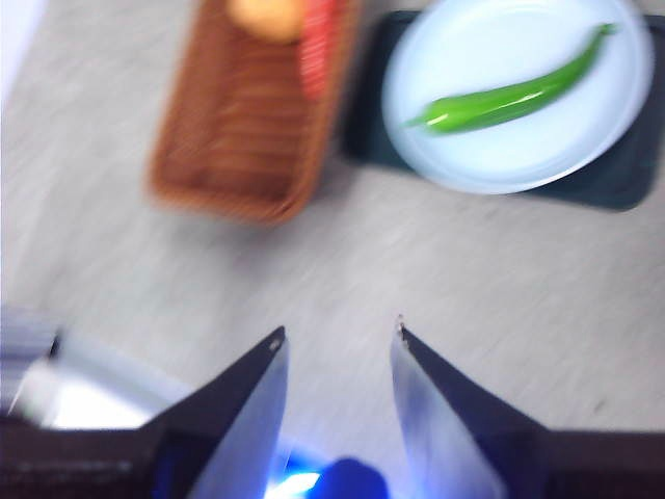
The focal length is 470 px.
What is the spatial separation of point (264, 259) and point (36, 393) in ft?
1.127

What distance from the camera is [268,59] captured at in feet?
1.682

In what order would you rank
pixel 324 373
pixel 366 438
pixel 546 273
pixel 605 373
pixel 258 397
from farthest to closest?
1. pixel 324 373
2. pixel 366 438
3. pixel 546 273
4. pixel 605 373
5. pixel 258 397

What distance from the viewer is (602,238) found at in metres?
0.359

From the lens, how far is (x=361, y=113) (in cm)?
46.5

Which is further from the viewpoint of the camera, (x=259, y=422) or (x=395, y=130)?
(x=395, y=130)

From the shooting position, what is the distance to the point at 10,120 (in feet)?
2.326

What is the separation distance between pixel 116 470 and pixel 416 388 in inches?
2.63

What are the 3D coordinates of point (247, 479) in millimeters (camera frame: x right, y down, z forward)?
(-18, 45, 92)

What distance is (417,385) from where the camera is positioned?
10.4 centimetres

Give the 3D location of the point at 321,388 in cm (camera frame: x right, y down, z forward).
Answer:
(-1.7, 12.6, 42.2)

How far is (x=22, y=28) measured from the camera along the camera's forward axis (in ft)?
2.360

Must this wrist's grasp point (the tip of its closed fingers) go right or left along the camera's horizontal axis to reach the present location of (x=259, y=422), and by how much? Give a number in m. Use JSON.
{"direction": "left", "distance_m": 0.018}

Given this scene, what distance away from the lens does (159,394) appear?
1.611 feet

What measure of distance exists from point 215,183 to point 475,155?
0.887 feet

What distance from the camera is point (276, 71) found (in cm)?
50.5

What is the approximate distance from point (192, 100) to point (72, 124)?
26.6cm

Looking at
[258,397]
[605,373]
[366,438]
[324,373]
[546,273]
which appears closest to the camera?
[258,397]

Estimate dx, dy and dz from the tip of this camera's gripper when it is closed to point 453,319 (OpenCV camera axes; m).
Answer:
(0.093, 0.030, 0.266)

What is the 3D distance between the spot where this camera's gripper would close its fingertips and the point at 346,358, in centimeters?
30.4

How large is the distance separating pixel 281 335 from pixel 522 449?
0.071 meters

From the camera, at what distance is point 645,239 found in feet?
1.140

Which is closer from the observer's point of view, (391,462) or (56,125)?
(391,462)

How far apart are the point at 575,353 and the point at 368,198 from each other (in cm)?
21.7

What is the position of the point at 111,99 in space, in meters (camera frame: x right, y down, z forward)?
(-0.303, -0.197, 0.623)

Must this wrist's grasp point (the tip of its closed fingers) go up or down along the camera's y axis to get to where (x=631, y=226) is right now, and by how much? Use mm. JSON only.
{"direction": "up", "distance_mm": 46}

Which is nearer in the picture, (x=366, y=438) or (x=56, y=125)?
(x=366, y=438)
